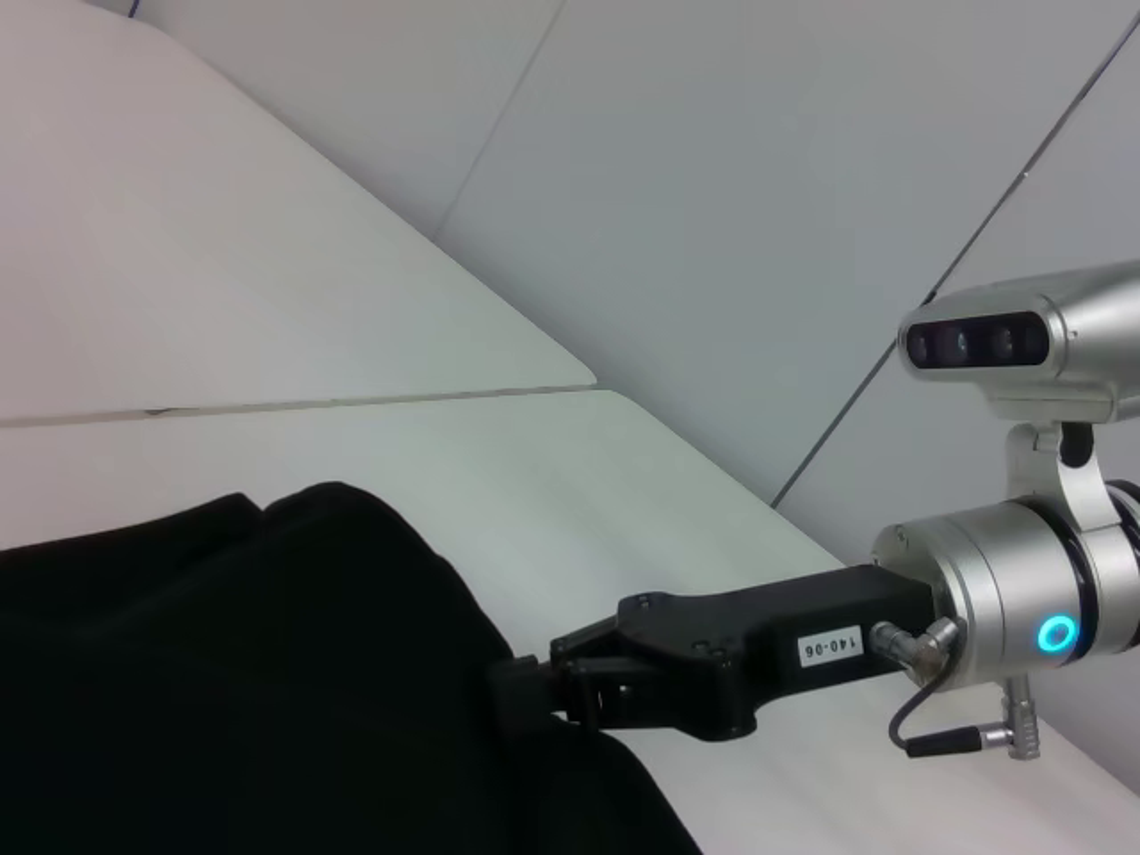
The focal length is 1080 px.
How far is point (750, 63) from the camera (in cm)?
85.2
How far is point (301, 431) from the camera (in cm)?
52.6
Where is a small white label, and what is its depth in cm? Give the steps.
Pixel: (832, 645)
Endpoints: (800, 653), (861, 639)
Size in pixels = √((861 − 800)² + (653 − 639)²) = 63 px
Physical size ≈ 2.2 cm
Depth = focal length × physical size ÷ size in pixels = 1080 × 2.2 ÷ 63 = 37.7 cm
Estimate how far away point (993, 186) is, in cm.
78.9
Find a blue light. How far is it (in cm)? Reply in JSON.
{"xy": [1058, 631], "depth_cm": 38.6}
